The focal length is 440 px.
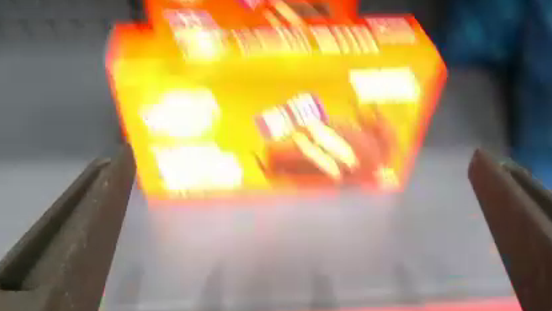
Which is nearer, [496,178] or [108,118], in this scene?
[496,178]

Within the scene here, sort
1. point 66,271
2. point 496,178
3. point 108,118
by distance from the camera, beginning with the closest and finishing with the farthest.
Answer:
point 66,271 → point 496,178 → point 108,118

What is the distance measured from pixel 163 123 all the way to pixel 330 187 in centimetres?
12.8

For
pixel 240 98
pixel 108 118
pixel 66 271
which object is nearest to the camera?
pixel 66 271

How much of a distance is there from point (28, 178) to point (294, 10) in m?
0.26

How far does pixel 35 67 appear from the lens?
40.1 centimetres

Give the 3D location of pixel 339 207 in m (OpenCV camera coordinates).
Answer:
(0.044, 0.036, 0.308)

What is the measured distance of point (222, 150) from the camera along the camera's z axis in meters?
0.29

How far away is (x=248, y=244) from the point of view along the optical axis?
0.28 metres

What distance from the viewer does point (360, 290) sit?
0.858ft

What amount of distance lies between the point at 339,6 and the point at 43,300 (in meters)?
0.40

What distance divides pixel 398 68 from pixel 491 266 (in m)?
0.14

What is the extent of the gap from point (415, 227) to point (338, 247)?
0.06 meters

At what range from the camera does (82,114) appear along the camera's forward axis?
361mm

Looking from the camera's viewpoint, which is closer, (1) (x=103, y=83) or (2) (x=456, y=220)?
(2) (x=456, y=220)

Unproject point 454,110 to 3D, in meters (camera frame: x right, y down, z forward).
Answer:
(0.157, -0.040, 0.391)

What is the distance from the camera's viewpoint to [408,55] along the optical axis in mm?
265

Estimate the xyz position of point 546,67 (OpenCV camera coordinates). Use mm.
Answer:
(188, -61, 310)

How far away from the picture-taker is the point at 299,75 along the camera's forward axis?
259 millimetres

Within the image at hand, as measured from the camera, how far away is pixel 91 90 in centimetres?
38.3

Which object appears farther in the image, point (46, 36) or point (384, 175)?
point (46, 36)

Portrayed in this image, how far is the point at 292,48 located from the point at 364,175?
114mm

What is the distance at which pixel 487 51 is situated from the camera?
0.42 m
